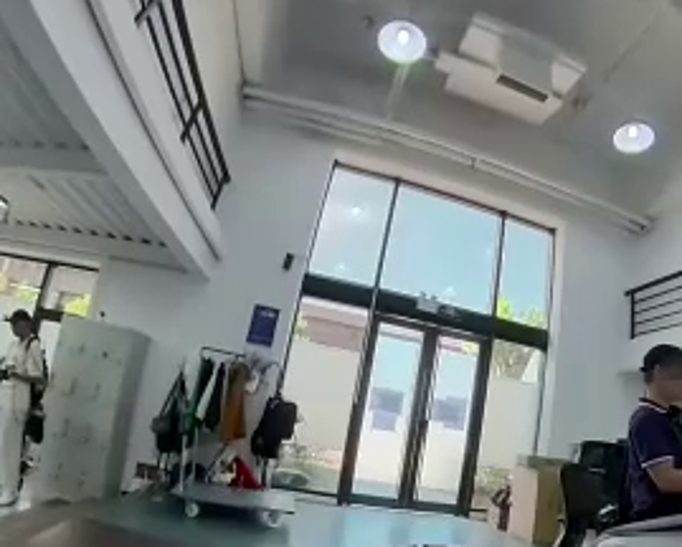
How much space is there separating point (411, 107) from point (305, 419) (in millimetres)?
4549

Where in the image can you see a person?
(657, 434)

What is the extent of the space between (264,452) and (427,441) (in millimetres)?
2066

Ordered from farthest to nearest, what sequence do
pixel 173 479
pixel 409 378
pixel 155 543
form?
pixel 409 378
pixel 173 479
pixel 155 543

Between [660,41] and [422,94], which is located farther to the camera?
[422,94]

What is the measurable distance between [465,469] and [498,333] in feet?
6.48

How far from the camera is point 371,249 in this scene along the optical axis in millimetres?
5289

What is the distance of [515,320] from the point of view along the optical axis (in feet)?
16.71

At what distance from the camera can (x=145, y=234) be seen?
14.677 ft

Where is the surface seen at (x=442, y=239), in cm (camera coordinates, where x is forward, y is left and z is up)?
(545.6, -143.9, 52.5)

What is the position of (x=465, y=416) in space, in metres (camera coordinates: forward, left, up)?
(4.597, -1.616, -1.873)

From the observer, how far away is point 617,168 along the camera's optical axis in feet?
18.45

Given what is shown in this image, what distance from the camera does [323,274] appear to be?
16.732ft

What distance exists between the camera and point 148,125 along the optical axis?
2531mm

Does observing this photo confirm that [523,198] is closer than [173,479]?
No

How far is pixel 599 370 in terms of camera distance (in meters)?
4.64

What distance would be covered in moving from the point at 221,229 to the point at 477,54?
145.19 inches

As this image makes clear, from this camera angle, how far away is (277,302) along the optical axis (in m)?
4.62
